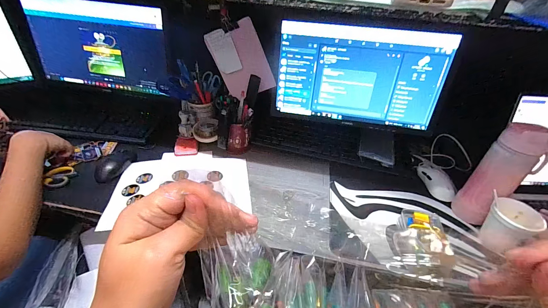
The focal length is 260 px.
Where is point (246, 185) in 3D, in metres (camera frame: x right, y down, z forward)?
(-0.068, 0.076, 0.620)

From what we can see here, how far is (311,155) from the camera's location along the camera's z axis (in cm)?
71.5

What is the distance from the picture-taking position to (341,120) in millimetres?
720

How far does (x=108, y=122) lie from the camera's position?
2.520 ft

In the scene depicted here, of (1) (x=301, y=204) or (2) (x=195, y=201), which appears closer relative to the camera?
(2) (x=195, y=201)

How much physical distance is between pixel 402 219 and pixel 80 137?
843 millimetres

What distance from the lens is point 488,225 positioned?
0.51 metres

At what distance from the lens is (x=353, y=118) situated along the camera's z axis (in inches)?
28.04

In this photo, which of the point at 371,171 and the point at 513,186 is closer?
the point at 513,186

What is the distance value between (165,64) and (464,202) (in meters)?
0.83

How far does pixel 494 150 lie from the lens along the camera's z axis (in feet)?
1.64

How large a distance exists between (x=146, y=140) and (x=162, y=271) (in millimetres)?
627

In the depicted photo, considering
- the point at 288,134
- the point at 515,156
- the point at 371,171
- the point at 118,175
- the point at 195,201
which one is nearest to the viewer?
the point at 195,201

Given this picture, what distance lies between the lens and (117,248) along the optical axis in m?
0.16

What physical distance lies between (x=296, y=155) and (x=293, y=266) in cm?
48.8

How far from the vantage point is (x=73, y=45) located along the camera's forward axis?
757 millimetres

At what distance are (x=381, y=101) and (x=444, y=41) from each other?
0.19 m

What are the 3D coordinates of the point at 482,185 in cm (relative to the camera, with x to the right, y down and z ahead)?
(43.1, 6.5, 52.9)

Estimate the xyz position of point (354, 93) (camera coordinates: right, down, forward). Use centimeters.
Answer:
(21.5, -16.3, 68.7)

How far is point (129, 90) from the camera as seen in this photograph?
2.603ft

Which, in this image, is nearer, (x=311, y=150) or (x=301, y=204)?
(x=301, y=204)

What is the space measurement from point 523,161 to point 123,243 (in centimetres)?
64.0

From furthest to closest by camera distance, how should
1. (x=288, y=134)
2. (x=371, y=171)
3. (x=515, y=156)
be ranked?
1. (x=288, y=134)
2. (x=371, y=171)
3. (x=515, y=156)
